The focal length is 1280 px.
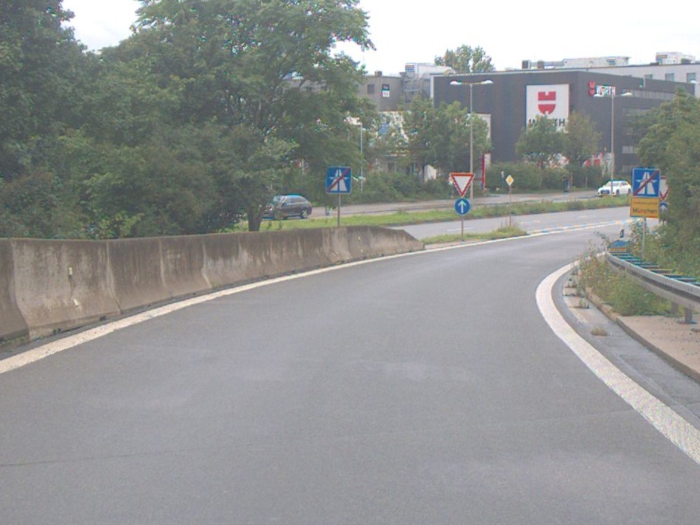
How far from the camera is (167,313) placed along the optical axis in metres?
18.0

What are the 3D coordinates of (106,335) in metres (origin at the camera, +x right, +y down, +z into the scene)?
(-2.77, 0.79, 14.70)

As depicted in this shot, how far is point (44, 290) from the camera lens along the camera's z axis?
15.0 m

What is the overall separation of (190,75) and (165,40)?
3.94ft

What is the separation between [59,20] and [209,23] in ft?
75.3

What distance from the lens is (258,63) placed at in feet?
122

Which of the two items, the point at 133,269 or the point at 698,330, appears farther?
the point at 133,269

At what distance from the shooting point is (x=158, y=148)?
32.1 metres

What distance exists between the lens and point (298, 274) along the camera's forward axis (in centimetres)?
2892

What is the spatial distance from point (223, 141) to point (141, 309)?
1574cm

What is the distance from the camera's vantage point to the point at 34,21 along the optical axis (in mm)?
18185

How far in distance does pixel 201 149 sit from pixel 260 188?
1.96 m

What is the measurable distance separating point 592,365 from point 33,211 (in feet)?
25.7

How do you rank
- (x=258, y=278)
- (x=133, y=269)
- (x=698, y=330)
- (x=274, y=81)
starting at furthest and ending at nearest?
(x=274, y=81) > (x=258, y=278) > (x=133, y=269) > (x=698, y=330)

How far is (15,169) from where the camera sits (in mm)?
18216

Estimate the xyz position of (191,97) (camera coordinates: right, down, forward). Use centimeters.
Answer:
(-447, -444, 3614)

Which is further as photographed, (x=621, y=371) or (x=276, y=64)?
(x=276, y=64)

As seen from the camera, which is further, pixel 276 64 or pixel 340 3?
pixel 276 64

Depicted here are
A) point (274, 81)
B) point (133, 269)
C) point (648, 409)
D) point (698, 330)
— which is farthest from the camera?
point (274, 81)

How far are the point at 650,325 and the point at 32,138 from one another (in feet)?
29.3

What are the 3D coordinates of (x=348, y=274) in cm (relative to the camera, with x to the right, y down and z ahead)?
(-4, 27, 2946)

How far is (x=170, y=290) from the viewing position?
824 inches

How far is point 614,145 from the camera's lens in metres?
39.9
